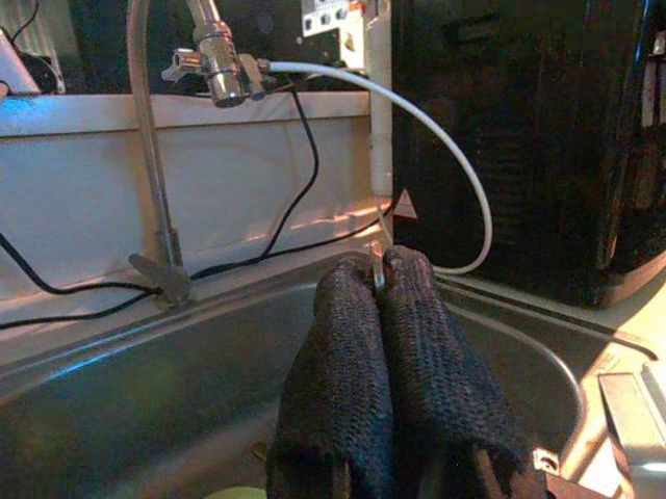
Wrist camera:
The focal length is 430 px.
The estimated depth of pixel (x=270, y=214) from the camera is 60.0 centimetres.
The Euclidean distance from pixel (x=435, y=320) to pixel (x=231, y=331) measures 44.5 centimetres.
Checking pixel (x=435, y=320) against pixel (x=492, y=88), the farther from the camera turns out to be pixel (x=492, y=88).
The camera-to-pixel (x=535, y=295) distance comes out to 47.9 centimetres.
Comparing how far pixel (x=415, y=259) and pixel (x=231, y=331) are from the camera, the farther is pixel (x=231, y=331).
